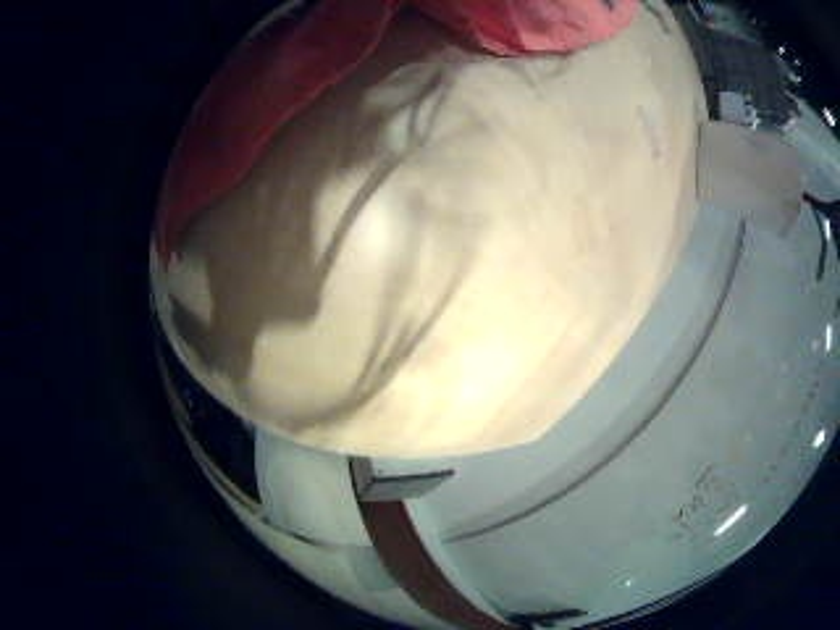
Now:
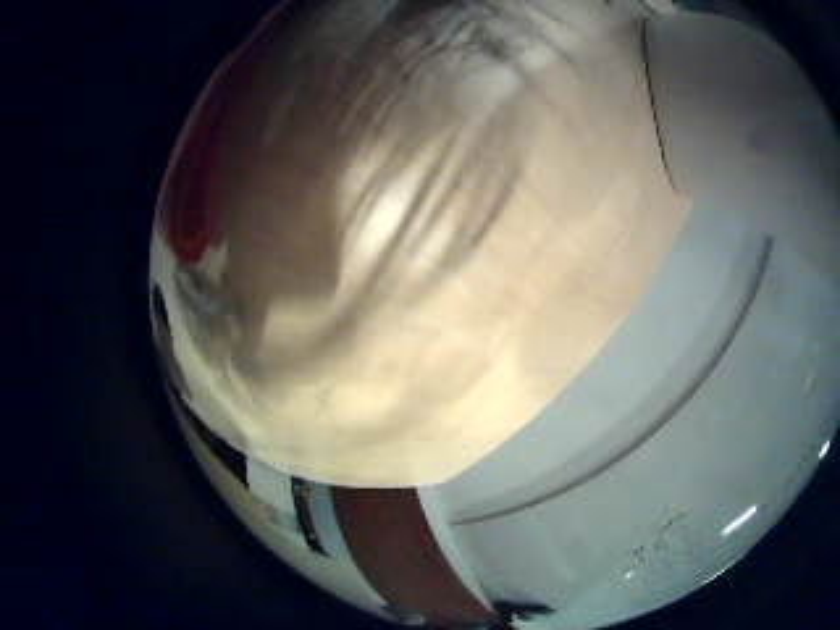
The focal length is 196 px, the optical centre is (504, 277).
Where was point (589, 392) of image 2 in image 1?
[609, 370]
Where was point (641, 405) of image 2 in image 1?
[655, 375]
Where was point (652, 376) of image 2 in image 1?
[661, 350]
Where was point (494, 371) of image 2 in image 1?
[664, 241]
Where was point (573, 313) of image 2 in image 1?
[677, 228]
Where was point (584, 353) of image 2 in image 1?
[669, 264]
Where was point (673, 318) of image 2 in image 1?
[671, 305]
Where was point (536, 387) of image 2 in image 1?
[659, 275]
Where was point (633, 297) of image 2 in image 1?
[682, 242]
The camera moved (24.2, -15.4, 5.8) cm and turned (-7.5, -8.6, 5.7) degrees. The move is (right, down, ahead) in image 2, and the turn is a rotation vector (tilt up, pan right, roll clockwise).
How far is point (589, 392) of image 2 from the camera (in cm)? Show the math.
Same point in image 1: (609, 370)
Lens distortion: too large to triangulate
Estimated depth ≈ 56.0 cm
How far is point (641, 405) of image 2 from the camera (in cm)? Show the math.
Same point in image 1: (655, 375)
Lens distortion: too large to triangulate
Estimated depth ≈ 43.0 cm
